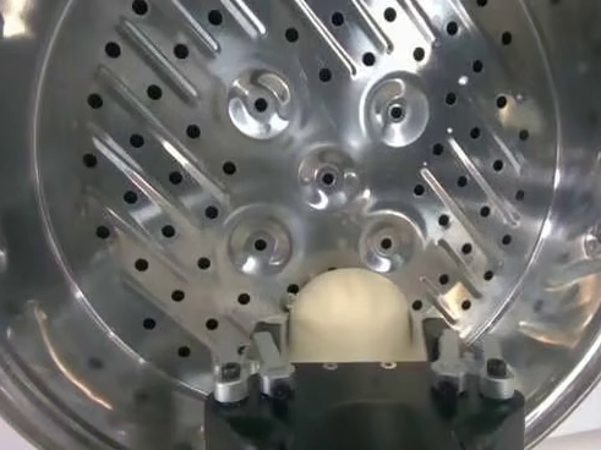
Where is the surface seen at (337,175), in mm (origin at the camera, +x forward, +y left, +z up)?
(227, -21, 28)

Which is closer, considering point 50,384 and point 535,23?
point 50,384

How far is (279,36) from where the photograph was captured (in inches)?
8.02

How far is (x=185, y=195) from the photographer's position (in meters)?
0.223

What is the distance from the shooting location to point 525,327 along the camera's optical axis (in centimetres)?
23.5

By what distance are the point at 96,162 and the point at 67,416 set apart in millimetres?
118

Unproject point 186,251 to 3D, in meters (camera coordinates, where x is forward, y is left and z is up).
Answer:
(0.231, 0.063, -0.015)

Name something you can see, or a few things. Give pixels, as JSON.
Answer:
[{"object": "baozi", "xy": [349, 316]}]

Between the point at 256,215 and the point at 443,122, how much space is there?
0.117 meters

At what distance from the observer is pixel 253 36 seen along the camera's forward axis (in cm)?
20.3

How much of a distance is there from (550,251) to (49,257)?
27.9cm

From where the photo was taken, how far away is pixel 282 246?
9.26 inches

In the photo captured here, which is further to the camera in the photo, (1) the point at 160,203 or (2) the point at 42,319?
(1) the point at 160,203

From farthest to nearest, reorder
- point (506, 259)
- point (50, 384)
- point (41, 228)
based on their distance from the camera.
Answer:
point (506, 259) → point (41, 228) → point (50, 384)

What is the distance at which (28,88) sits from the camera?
19.1cm

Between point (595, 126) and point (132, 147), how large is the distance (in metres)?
0.242

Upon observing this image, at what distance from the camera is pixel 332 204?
0.231 meters

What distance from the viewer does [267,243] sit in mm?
234
